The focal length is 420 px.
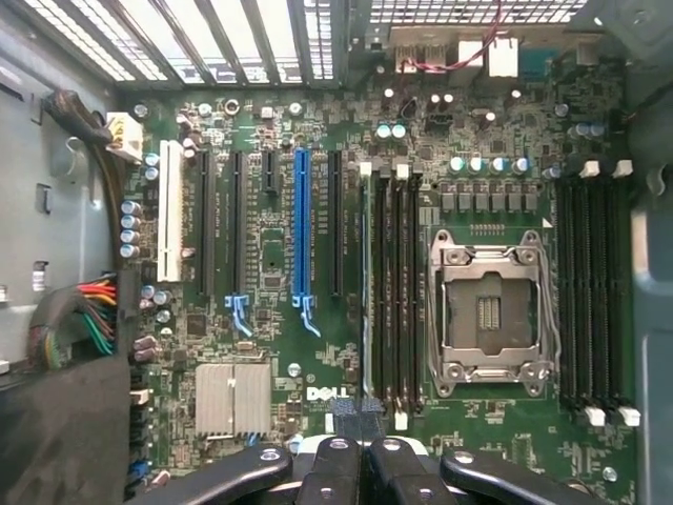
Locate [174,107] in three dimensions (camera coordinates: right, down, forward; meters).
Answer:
(-0.105, -0.097, 0.268)

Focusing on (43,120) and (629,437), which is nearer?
(43,120)

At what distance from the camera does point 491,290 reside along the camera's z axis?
0.844ft

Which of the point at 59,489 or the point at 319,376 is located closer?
the point at 59,489

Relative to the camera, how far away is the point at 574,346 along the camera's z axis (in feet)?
0.843

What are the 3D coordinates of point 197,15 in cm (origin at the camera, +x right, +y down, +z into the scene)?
(-6.5, -11.4, 19.3)

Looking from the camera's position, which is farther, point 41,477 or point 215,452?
point 215,452

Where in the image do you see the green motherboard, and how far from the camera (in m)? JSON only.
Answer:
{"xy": [505, 426], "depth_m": 0.256}

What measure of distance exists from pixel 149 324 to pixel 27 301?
0.076 m

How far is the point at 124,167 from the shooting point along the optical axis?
263 mm

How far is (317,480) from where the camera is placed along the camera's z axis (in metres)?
0.080

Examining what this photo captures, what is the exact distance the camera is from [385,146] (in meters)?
0.265

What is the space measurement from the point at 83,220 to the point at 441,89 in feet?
0.762

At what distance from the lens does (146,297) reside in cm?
25.4

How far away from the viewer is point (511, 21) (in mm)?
229

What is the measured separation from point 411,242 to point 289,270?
0.079 metres

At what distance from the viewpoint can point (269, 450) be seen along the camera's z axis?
0.090 m

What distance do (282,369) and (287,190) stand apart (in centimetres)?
11.3
